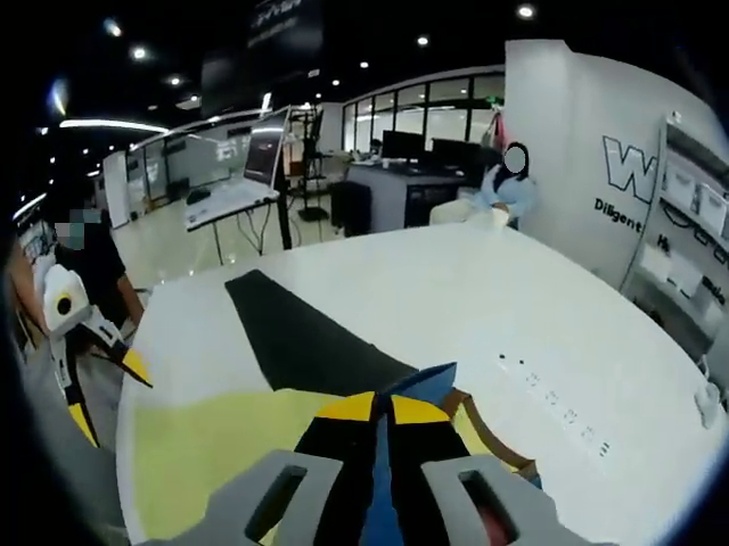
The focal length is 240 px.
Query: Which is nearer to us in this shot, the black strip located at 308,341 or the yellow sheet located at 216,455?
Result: yellow sheet
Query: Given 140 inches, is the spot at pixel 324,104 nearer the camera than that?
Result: no
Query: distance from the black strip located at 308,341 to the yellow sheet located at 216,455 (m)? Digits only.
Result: 0.204
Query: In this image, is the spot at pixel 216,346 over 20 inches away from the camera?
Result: no
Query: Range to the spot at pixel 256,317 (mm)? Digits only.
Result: 360
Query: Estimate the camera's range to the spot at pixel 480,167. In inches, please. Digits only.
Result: 81.0
